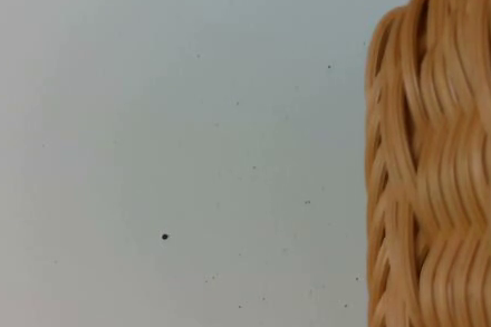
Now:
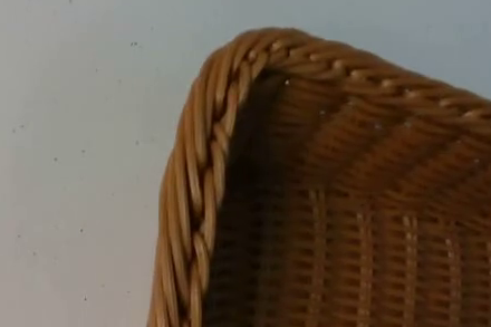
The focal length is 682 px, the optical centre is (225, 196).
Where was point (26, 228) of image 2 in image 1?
out of view
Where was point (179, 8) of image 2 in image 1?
[344, 168]
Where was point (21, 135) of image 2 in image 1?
[210, 285]
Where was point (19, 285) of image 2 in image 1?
out of view
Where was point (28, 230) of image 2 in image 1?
out of view
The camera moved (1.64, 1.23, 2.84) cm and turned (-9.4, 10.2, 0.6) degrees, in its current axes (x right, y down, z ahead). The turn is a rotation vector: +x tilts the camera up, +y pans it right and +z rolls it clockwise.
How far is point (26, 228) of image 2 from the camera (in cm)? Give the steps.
Same point in image 1: out of view, so can't triangulate
Depth by eye ≈ 23.1 cm
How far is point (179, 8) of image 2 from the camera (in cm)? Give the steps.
Same point in image 1: (344, 168)
Lens distortion: small
With the camera's turn undone = (344, 168) rotated by (9.4, -10.2, -0.6) degrees = (221, 55)
Shift in y = 55 - 8 = 47 px
Pixels from centre = 55 - 196 = -141 px
Depth = (focal length * move down - pixels from centre * move ahead) / shift = (682 * 1.23 - (-141) * 2.84) / 47 = (838.86 - (-400.44)) / 47 = 1239.3 / 47 = 26.4 cm
